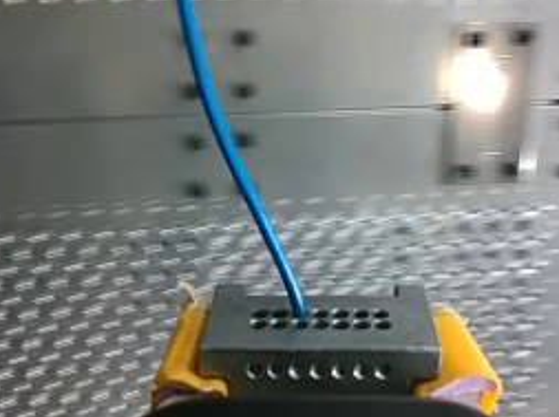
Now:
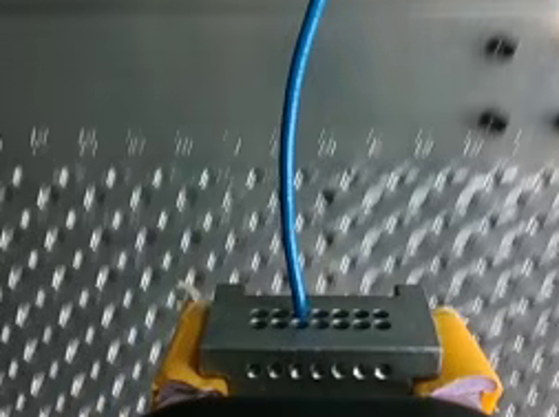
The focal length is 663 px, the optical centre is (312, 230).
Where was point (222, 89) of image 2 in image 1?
[12, 180]
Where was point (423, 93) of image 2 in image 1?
[148, 177]
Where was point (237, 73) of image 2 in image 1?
[22, 170]
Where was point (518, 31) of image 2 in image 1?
[201, 136]
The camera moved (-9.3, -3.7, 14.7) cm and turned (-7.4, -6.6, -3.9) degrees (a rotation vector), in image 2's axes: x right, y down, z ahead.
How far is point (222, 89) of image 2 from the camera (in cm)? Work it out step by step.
Match in image 1: (12, 180)
Lens distortion: small
Corrected for the turn = (12, 180) rotated by (7.4, 6.6, 3.9) degrees = (102, 79)
Parallax in x = 102 - 222 = -120 px
Pixels from centre = 102 - 312 = -210 px
Depth = (focal length * move right - pixels from centre * move ahead) / parallax = (663 * (-9.3) - (-210) * 14.7) / (-120) = (-6165.9 - (-3087)) / (-120) = -3078.9 / (-120) = 25.7 cm
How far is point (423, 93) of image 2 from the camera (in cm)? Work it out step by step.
Match in image 1: (148, 177)
Lens distortion: small
Corrected for the turn = (148, 177) rotated by (7.4, 6.6, 3.9) degrees = (232, 83)
Parallax in x = 232 - 423 = -191 px
Pixels from centre = 232 - 312 = -80 px
Depth = (focal length * move right - pixels from centre * move ahead) / parallax = (663 * (-9.3) - (-80) * 14.7) / (-191) = (-6165.9 - (-1176)) / (-191) = -4989.9 / (-191) = 26.1 cm
